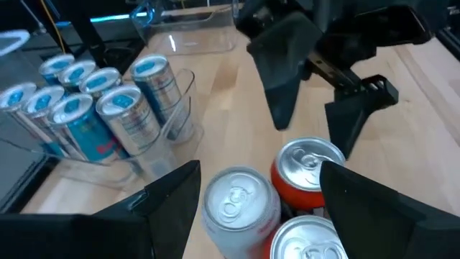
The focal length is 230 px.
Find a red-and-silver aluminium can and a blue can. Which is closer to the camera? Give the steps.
Red-and-silver aluminium can: at (241, 209), depth ≈ 17.1 cm
Blue can: at (83, 133), depth ≈ 26.2 cm
Depths: 17.1 < 26.2
Closer: red-and-silver aluminium can
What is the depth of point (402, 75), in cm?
42.3
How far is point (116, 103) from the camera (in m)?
0.257
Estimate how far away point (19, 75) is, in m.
2.549
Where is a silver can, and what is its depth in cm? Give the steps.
Pixel: (103, 80)
Edges: (84, 92), (118, 71)
Size in the image = √((118 − 84)² + (92 − 71)²) = 40 px
True size ≈ 4.8 cm
Distance from the camera = focal length × true size / size in the image = 230 × 4.8 / 40 = 27.6 cm
